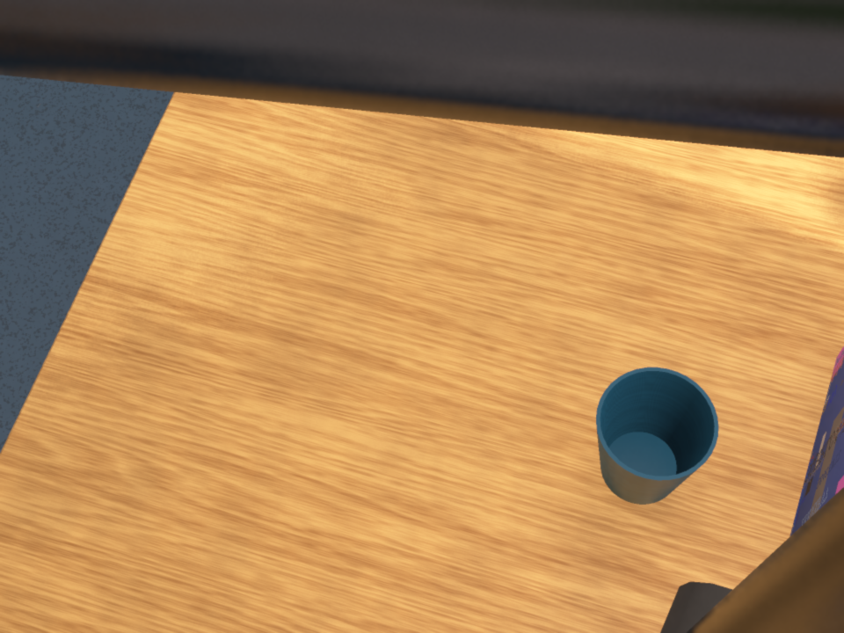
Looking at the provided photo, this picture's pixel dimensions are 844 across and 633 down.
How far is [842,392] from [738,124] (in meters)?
0.723

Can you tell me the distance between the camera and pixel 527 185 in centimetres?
113.8

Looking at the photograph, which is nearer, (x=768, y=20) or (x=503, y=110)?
(x=768, y=20)

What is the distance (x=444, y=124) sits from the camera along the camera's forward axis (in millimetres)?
1168

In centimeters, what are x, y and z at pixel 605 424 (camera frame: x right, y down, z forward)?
(13.7, 8.0, 98.0)

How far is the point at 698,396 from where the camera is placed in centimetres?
95.5

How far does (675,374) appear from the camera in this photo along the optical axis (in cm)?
95.6

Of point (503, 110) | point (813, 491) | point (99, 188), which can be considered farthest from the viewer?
point (99, 188)

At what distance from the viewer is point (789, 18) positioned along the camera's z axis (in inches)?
10.74

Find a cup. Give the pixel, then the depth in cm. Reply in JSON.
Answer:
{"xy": [653, 432], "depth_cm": 102.4}

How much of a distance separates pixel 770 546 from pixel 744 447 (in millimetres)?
81

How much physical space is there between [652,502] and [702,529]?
4.2 centimetres

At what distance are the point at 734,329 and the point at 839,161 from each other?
7.73 inches

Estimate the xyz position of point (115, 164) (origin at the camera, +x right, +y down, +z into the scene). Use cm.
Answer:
(-45.9, -22.7, 196.7)

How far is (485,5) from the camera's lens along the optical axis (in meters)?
0.307

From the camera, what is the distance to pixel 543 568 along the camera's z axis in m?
0.983

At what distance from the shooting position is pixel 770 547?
0.989 meters

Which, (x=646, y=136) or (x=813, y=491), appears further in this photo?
(x=813, y=491)
